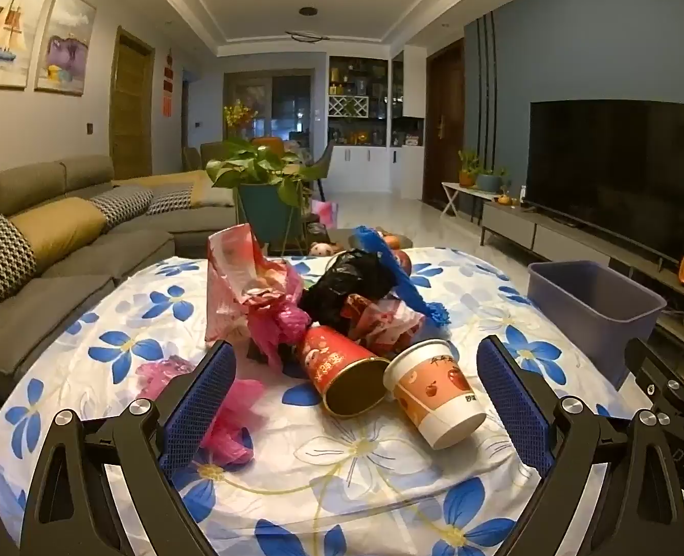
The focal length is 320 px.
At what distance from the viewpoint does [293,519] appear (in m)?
0.172

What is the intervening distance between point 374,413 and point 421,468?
75 mm

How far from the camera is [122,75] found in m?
1.990

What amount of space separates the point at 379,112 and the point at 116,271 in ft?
15.665

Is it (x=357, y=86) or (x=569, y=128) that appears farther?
(x=357, y=86)

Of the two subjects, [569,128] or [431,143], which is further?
[431,143]

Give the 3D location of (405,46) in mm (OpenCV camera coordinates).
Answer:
(923, -3464, 3664)

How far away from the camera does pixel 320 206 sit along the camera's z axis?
2.358 meters

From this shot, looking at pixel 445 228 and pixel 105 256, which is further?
pixel 445 228

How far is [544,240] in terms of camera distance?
1698 millimetres

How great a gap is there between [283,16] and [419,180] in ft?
10.488

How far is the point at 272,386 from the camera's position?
0.301 metres

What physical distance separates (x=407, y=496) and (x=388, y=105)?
524.7 cm

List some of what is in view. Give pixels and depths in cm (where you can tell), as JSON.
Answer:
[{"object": "flowered cloth", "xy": [360, 495], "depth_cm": 19.4}, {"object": "blue foam net", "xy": [401, 281]}, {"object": "pink plastic bag", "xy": [230, 421], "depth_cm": 23.9}, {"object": "red can", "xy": [342, 368], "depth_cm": 25.1}, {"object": "black bag", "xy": [355, 286], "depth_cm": 31.6}, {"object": "white paper cup", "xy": [434, 401], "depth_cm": 22.4}]

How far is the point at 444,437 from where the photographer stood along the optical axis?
21.1cm

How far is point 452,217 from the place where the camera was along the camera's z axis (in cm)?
338.9

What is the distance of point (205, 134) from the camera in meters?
4.460

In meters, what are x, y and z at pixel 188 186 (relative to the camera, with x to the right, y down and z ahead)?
(-1.126, -0.644, 2.006)
